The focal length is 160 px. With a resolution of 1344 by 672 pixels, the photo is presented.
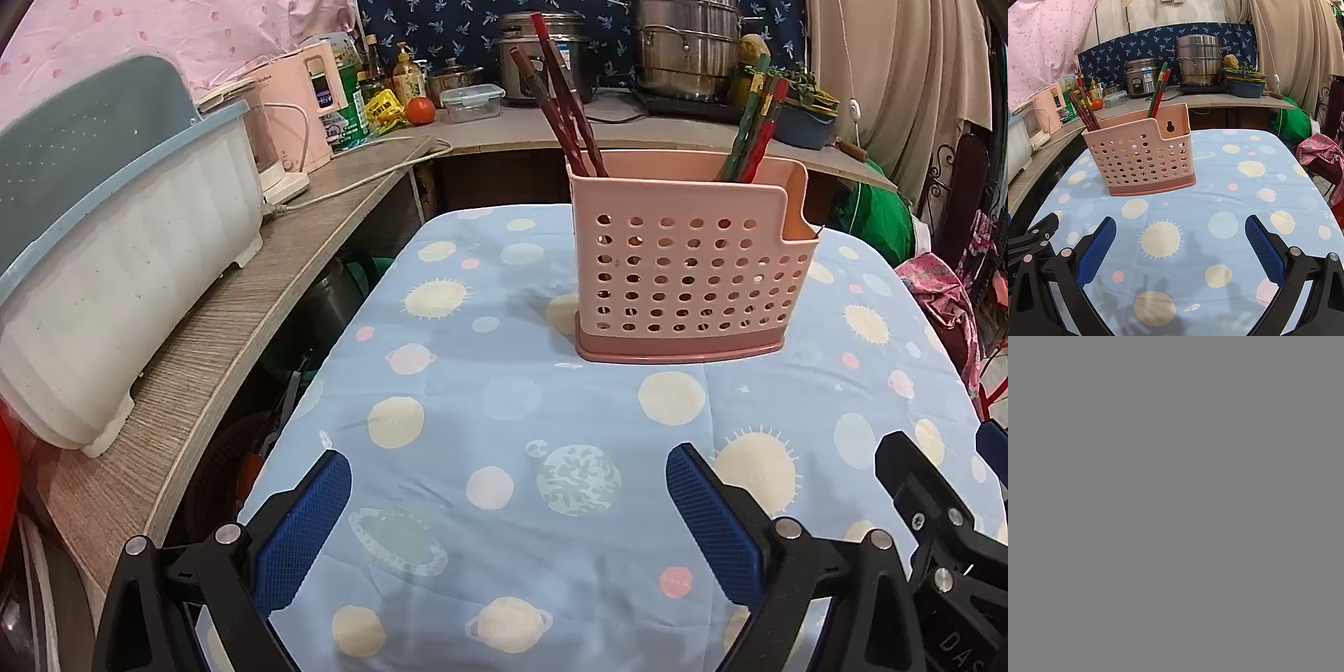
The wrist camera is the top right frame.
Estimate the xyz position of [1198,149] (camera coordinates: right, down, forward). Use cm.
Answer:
(6.0, -4.8, 41.5)

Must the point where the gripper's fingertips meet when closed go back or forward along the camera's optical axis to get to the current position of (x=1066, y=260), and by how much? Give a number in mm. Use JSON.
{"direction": "back", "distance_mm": 70}

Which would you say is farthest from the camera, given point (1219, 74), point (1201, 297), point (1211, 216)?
point (1219, 74)

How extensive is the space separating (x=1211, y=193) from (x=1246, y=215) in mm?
79

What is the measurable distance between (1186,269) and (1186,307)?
0.055m

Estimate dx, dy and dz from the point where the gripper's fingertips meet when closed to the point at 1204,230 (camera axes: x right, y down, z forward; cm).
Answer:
(3.8, 5.4, 10.0)

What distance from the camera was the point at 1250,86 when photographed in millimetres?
693

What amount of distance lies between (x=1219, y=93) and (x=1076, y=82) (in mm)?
1130

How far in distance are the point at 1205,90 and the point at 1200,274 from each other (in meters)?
0.897

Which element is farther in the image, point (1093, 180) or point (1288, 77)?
point (1288, 77)

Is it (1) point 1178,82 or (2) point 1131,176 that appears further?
(1) point 1178,82

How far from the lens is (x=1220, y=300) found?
0.457 feet

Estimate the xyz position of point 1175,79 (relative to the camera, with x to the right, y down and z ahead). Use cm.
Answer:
(-0.8, -71.9, 116.1)

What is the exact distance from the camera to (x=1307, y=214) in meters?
0.205

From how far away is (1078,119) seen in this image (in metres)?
0.714

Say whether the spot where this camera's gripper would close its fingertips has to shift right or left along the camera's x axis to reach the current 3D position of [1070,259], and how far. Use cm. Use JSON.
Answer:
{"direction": "left", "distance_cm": 6.0}

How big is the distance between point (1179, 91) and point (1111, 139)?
2.844 ft

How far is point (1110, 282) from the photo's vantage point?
17.2 centimetres

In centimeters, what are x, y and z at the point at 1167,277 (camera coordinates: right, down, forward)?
(-1.2, 14.5, 17.7)

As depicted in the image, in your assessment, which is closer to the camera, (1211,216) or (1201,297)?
(1201,297)

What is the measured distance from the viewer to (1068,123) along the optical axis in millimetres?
692

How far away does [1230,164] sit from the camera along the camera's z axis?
34.9 cm

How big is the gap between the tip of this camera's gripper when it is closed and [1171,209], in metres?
0.148

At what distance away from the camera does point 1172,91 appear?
3.247 ft

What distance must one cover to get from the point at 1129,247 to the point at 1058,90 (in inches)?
32.21

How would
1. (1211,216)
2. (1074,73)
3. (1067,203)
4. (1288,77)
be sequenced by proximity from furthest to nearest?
(1074,73) > (1288,77) > (1067,203) > (1211,216)

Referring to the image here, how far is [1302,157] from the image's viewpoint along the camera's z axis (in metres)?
0.771
